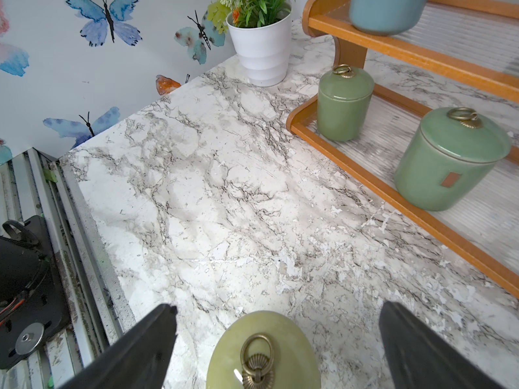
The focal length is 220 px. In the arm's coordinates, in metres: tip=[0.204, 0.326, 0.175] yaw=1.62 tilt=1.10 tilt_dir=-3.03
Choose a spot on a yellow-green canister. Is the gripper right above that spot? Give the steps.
Yellow-green canister: at (262, 353)
Spot straight below the gripper: (285, 336)
Gap right in the image: about -0.016 m
Gap up in the image: about -0.010 m
Image right, in the arm's axes = (cos(yaw), sin(yaw)) = (cos(1.62), sin(1.62)) = (-0.049, 0.999)
Image up, in the arm's axes = (-sin(yaw), cos(yaw)) = (-0.999, -0.049)
Move = gap right * image right + gap up * image up = -0.016 * (-0.049, 0.999) + (-0.010) * (-0.999, -0.049) = (0.011, -0.015) m
Goal = tip + move = (0.204, 0.326) + (0.011, -0.015) = (0.215, 0.311) m
Distance to move = sqrt(0.011^2 + (-0.015)^2) = 0.019 m
Lined up (within 0.02 m)? 0.019 < 0.02, so yes
